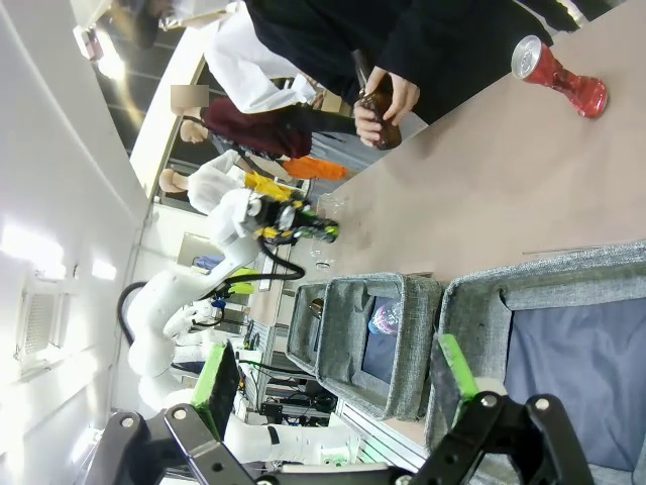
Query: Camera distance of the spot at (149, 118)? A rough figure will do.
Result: 449 centimetres.
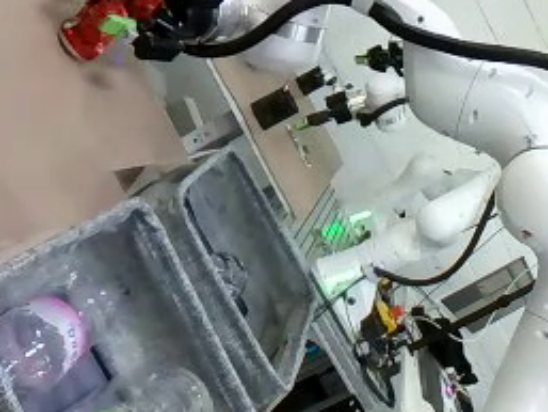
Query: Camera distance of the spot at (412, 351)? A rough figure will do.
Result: 223 centimetres.
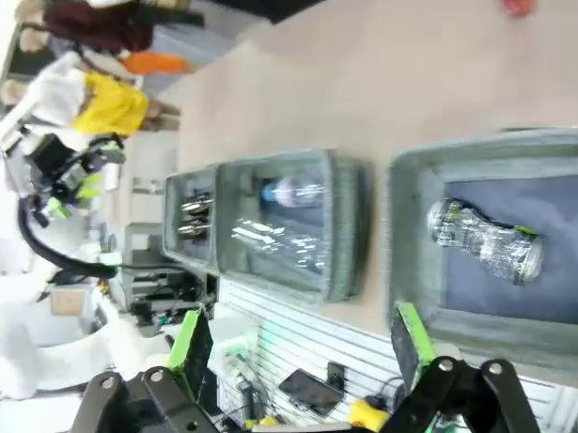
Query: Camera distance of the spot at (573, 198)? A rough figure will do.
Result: 27 centimetres.
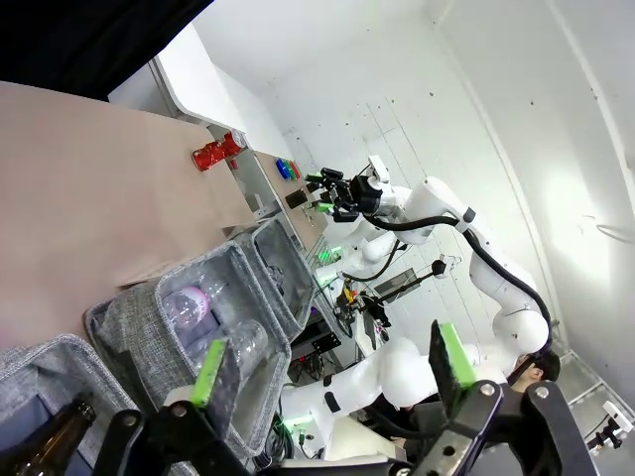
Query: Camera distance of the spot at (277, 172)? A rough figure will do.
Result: 212 centimetres.
